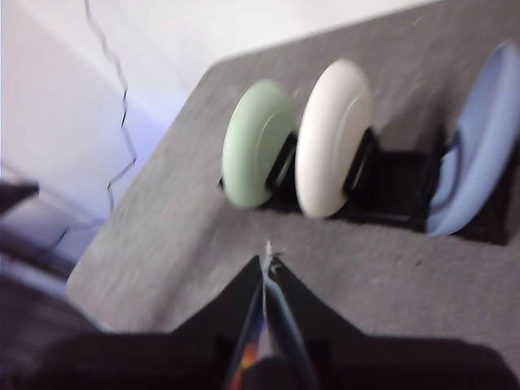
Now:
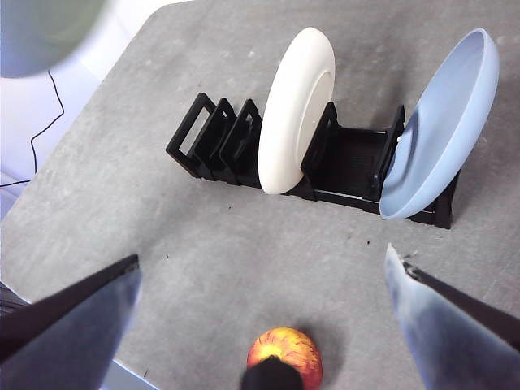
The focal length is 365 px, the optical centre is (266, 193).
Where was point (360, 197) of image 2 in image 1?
[407, 217]
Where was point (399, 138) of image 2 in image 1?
[444, 157]
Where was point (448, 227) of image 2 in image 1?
[504, 243]
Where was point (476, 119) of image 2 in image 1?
[506, 127]
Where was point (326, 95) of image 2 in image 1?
[362, 122]
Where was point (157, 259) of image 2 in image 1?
[213, 285]
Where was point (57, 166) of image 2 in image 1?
[128, 207]
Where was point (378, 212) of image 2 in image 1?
[425, 230]
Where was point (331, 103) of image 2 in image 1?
[369, 129]
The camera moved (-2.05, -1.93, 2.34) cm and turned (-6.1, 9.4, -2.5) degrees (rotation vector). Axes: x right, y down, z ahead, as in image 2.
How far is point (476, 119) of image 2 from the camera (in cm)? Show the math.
Same point in image 1: (506, 127)
Lens distortion: small
Without the rotation = (506, 127) rotated by (6.1, -9.4, 2.5) degrees = (435, 102)
Parallax in x = 435 - 476 = -41 px
Pixels from centre = 435 - 266 = 169 px
Depth = (focal length * move right - pixels from centre * move ahead) / parallax = (365 * (-2.05) - 169 * 2.34) / (-41) = (-748.25 - 395.46) / (-41) = -1143.71 / (-41) = 27.9 cm
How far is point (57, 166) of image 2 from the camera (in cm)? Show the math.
Same point in image 1: (128, 207)
Lens distortion: small
Without the rotation = (128, 207) rotated by (6.1, -9.4, 2.5) degrees = (54, 160)
Parallax in y = 160 - 166 = -6 px, too small to triangulate
Depth ≈ 82.1 cm
